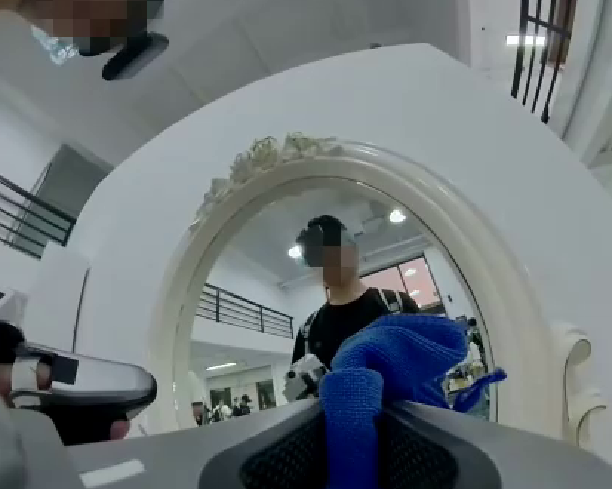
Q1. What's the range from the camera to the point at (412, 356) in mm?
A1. 84 millimetres

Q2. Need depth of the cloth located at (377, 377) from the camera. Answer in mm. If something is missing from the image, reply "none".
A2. 79 millimetres

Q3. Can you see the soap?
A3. No

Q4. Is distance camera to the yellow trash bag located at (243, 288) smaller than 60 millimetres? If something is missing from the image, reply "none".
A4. none

